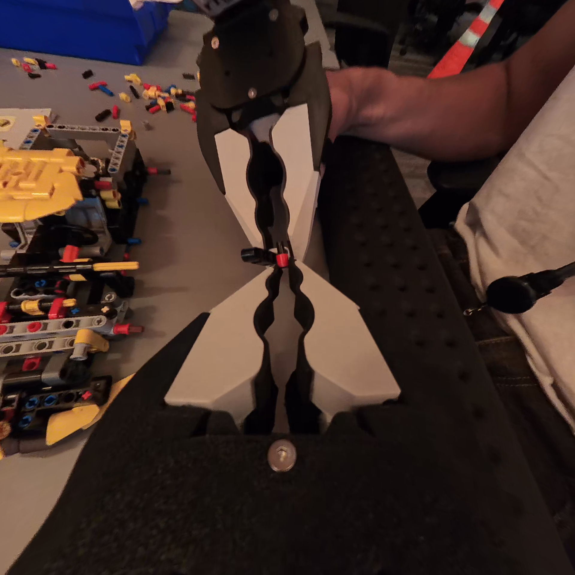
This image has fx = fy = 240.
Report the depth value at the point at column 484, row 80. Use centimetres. It's about 27.6 centimetres away.
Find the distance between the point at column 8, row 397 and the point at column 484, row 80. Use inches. Looks like 19.3 inches.
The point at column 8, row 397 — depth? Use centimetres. Somewhere near 11.8 centimetres.
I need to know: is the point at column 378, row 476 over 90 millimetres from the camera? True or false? false
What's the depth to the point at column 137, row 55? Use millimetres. It's about 350 millimetres away.
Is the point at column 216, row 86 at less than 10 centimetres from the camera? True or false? false
